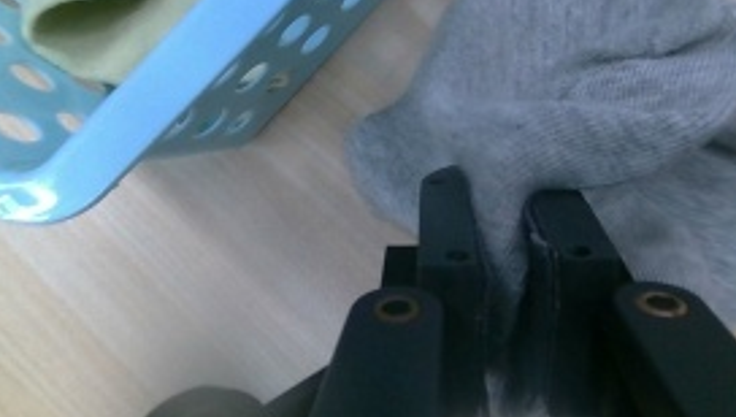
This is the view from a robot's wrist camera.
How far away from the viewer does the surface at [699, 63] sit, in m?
Maybe 0.095 meters.
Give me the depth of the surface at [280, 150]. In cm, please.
The camera is 18.0 centimeters from the surface at [280, 150].
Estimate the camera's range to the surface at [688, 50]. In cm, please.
It's roughly 9.9 centimeters from the lens.
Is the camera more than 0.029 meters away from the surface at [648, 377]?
yes
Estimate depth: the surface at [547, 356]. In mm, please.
It's about 80 millimeters away.
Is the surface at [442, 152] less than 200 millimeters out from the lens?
yes
